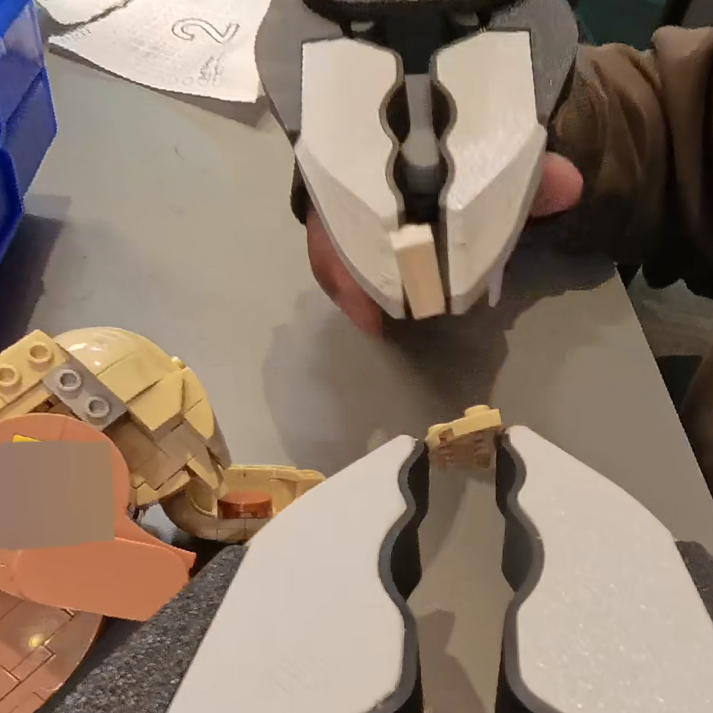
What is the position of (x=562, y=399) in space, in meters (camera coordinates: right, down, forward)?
(0.102, 0.022, 0.289)

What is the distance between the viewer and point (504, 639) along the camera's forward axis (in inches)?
2.79

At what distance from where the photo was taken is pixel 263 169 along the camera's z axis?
38.5 cm

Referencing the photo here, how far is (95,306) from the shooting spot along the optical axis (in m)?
0.28

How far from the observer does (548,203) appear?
206 millimetres

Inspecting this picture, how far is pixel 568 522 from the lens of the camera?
9.1 centimetres

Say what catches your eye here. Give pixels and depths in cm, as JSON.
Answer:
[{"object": "grey table", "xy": [171, 243], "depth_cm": 31.6}, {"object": "plate", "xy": [417, 272], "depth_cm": 14.1}, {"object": "paper sheet", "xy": [163, 28], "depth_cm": 47.7}]

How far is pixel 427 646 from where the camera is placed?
0.600 ft

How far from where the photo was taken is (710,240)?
38.1 cm

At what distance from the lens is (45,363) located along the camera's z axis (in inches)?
5.99
